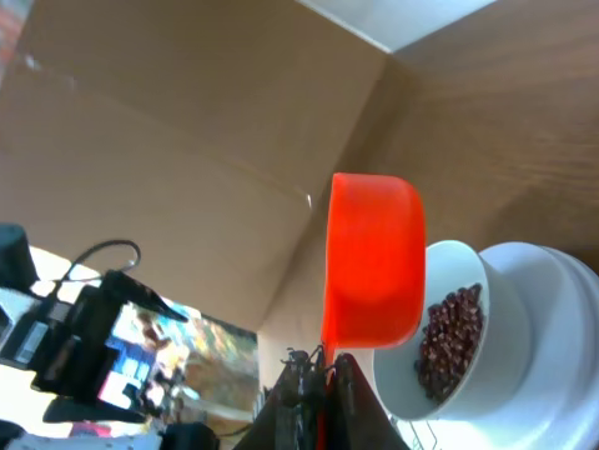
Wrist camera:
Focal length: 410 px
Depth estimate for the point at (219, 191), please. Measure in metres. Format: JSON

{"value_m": 1.042}

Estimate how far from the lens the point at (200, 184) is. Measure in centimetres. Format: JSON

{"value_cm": 103.4}

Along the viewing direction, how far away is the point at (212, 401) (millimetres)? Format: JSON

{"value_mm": 2499}

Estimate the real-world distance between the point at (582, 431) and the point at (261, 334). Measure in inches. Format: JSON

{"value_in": 36.3}

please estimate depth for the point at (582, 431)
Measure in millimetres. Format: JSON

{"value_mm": 198}

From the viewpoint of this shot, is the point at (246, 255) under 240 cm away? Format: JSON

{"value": true}

